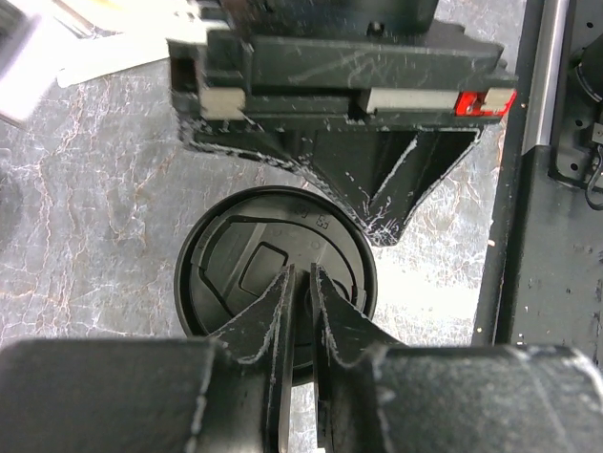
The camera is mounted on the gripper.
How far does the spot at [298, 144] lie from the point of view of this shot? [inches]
Approximately 4.8 in.
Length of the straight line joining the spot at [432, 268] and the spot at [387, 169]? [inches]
5.7 in or so.
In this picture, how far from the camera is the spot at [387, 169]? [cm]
I'd estimate 14.7 cm.
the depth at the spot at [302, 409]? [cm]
Roughly 23.7 cm.
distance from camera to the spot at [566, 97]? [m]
The camera is 0.301 m from the spot at [566, 97].
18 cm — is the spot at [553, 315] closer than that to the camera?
nope
